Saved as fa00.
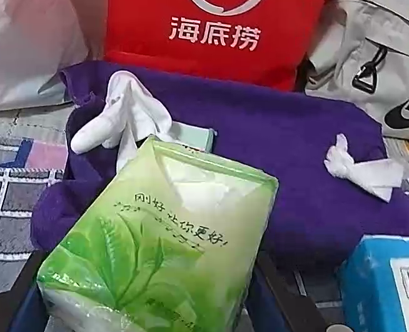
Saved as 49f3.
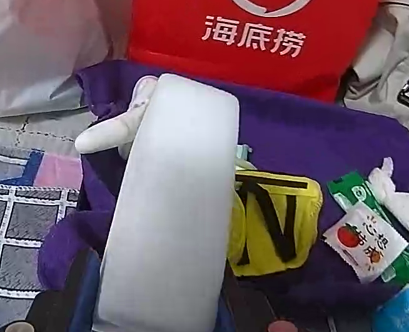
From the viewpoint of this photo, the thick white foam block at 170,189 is 4.1 in away.
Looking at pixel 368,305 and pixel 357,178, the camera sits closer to pixel 368,305.
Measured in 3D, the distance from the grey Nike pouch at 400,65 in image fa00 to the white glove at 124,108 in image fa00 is 13.6 in.
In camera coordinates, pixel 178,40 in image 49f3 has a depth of 13.6 in.
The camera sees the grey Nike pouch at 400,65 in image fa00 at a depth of 17.1 in.
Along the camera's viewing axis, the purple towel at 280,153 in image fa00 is 16.5 in out.
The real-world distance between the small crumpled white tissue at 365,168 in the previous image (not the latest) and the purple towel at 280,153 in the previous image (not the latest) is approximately 3.8 in.
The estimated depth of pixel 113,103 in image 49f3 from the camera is 12.1 in.
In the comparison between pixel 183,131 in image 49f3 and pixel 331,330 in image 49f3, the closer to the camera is pixel 183,131 in image 49f3.
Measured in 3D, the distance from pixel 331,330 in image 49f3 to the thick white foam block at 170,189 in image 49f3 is 9.3 in.
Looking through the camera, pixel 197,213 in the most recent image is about 4.1 in away.
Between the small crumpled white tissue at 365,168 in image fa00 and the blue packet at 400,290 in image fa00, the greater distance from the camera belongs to the small crumpled white tissue.
